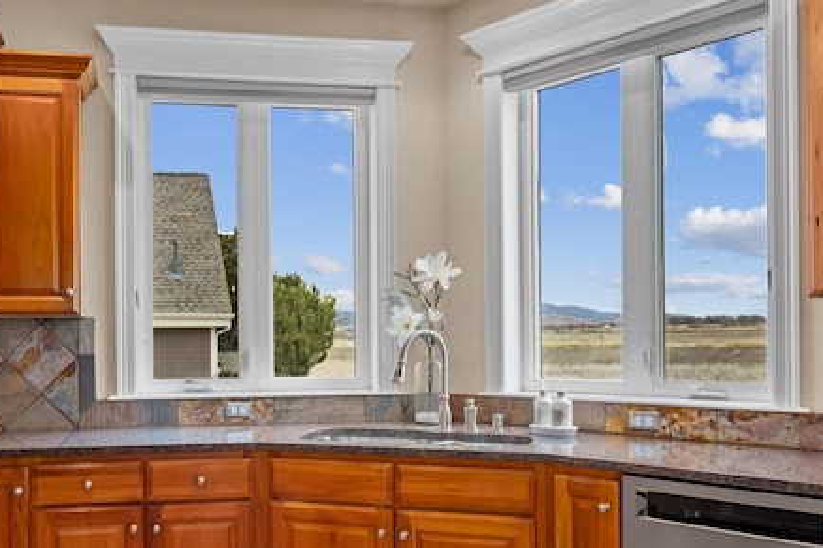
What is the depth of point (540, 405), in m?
3.196
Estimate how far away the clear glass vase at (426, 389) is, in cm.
382.6
